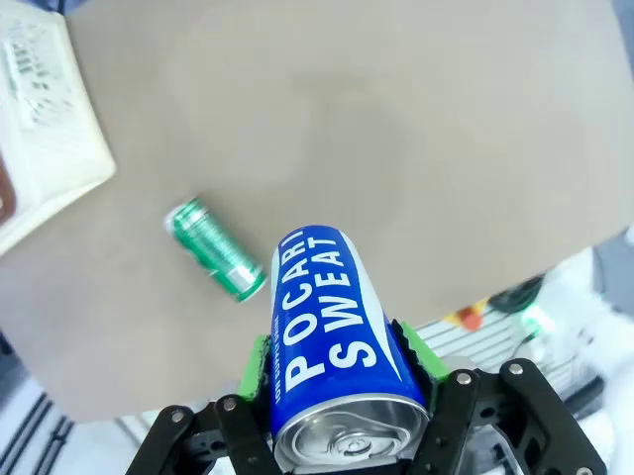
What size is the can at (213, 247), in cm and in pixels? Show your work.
Real size ≈ 13.4 cm
Opposite edges: (176, 208), (256, 292)
Apparent size = √((256 − 176)² + (292 − 208)²) = 116 px
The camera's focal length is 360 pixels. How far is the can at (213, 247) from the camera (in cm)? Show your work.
Distance from the camera = focal length × real size / apparent size = 360 × 13.4 / 116 = 41.6 cm
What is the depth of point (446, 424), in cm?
7.6
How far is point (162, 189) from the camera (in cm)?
41.4
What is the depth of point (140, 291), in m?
0.458
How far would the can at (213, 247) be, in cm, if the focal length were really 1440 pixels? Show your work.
Distance from the camera = focal length × real size / apparent size = 1440 × 13.4 / 116 = 166.3 cm
